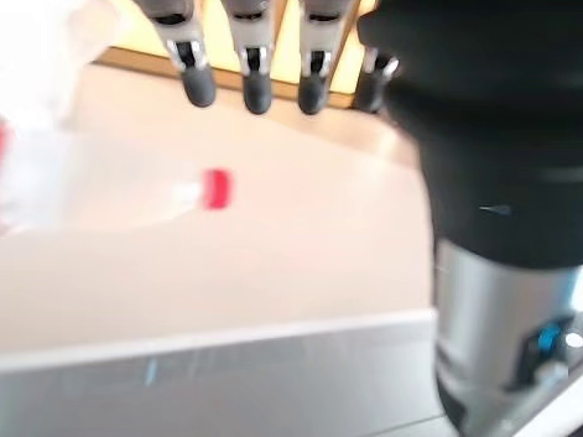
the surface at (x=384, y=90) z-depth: 7.8 centimeters
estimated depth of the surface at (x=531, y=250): 7.5 centimeters
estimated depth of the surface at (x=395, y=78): 7.3 centimeters
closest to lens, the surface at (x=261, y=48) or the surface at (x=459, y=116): the surface at (x=459, y=116)
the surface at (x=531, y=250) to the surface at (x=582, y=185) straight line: 1.7 centimeters
